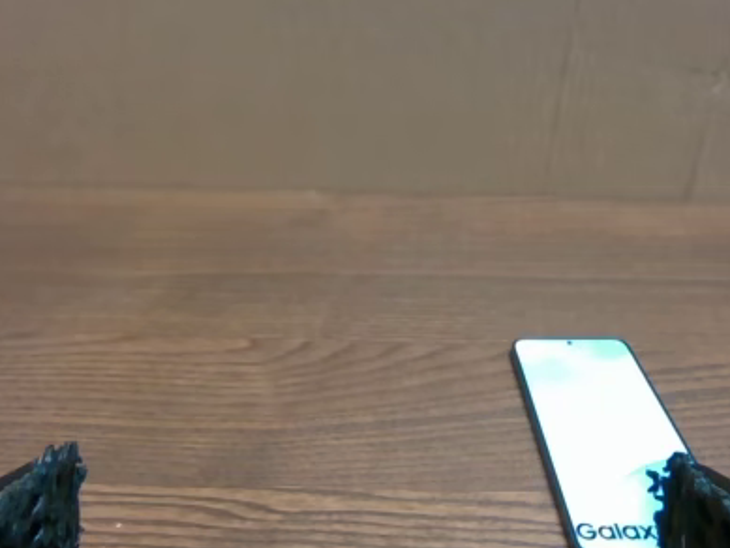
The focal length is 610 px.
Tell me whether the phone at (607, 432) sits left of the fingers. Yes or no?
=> no
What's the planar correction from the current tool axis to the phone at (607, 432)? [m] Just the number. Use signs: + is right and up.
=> (0.123, -0.148)
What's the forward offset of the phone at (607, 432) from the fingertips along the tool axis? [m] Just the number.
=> 0.184
